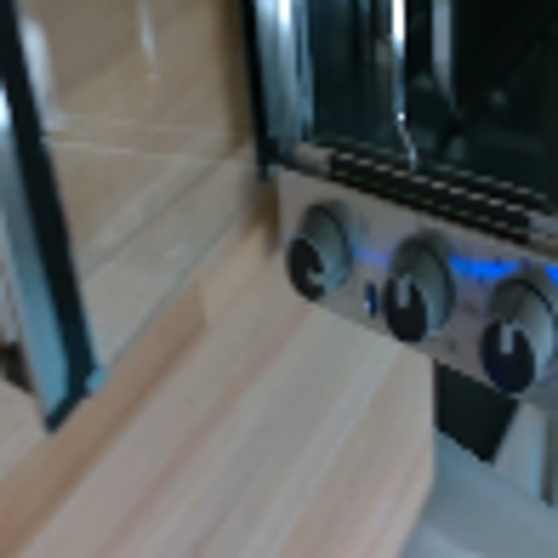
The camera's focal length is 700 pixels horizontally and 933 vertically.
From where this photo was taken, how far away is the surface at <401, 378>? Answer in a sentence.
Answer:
The distance from the camera to the surface at <401, 378> is 68.9 cm.
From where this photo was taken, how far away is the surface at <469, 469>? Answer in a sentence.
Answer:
The distance from the camera to the surface at <469, 469> is 87.1 cm.
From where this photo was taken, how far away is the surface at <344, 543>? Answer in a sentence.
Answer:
The distance from the camera to the surface at <344, 543> is 64.2 cm.
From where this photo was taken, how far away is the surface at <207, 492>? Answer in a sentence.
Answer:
The distance from the camera to the surface at <207, 492> is 46.3 cm.
